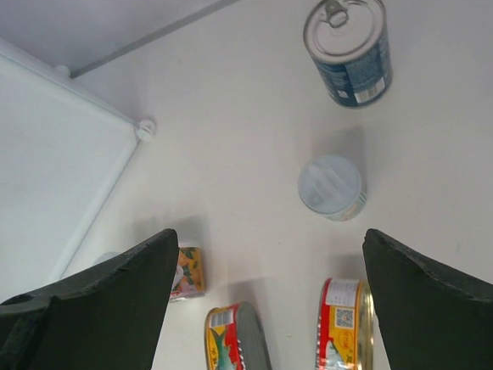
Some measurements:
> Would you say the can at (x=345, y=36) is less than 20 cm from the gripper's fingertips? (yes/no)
no
